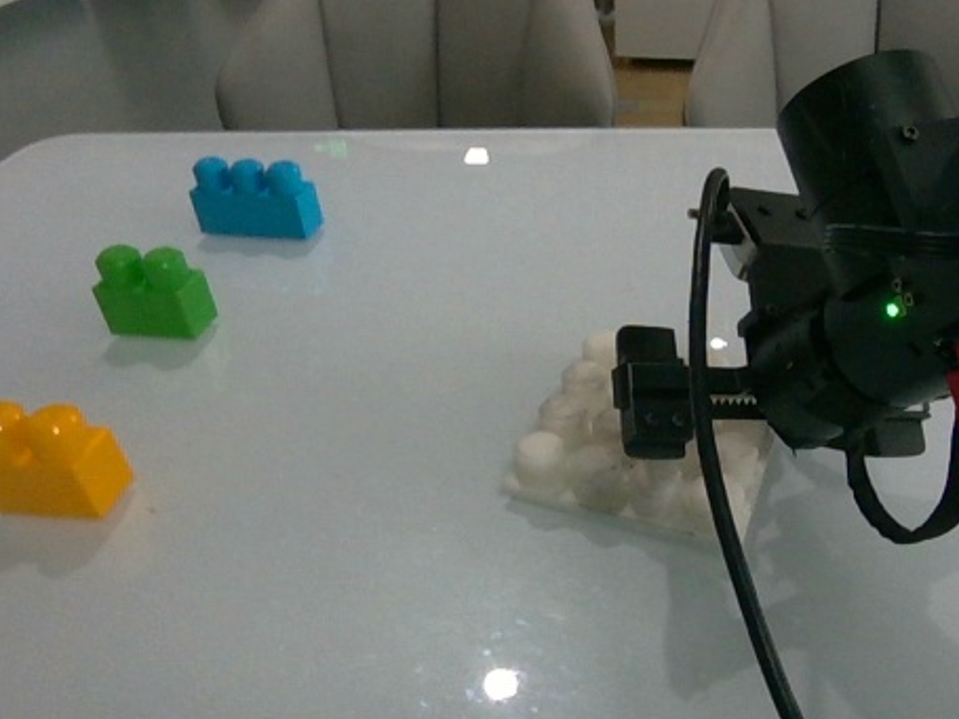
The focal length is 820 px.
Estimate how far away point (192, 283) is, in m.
0.54
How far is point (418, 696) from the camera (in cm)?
34.2
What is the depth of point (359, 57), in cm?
104.7
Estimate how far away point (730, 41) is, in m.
0.96
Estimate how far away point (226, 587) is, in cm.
41.1
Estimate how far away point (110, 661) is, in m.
0.38
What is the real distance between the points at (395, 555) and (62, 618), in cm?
16.3
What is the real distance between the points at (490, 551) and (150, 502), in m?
0.19
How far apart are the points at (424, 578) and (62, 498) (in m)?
0.20
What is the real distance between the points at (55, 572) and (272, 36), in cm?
73.1
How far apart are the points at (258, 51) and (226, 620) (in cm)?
74.2
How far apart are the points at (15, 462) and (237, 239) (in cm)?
30.3
